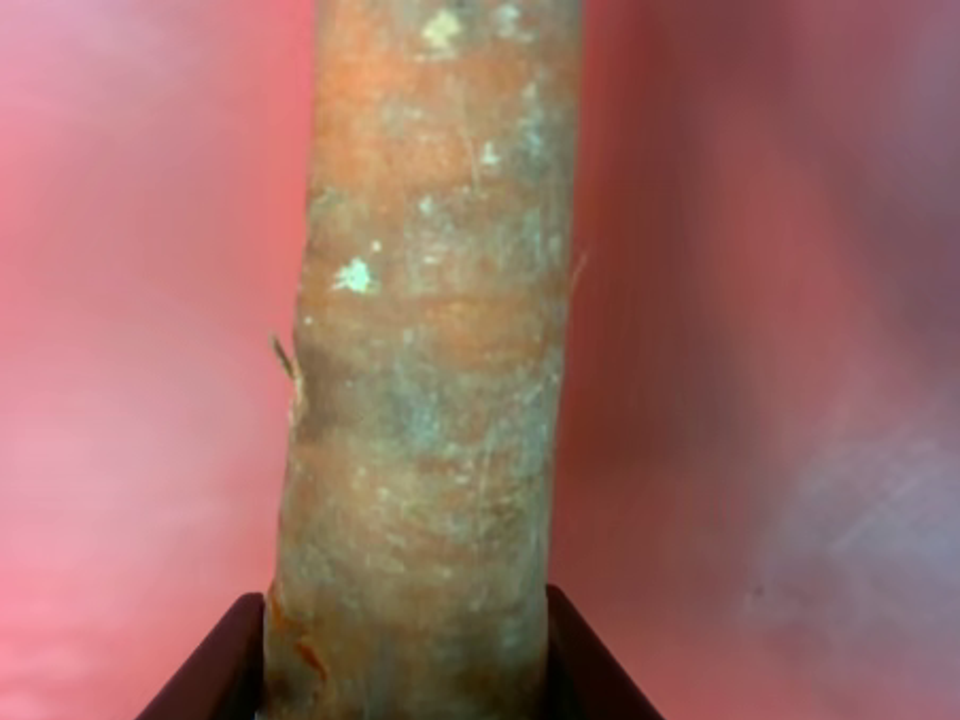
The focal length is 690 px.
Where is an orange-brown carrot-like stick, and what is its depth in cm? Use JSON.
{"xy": [406, 597], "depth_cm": 7.2}
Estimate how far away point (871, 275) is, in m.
0.100
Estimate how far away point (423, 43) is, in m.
0.065
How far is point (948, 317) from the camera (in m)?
0.102
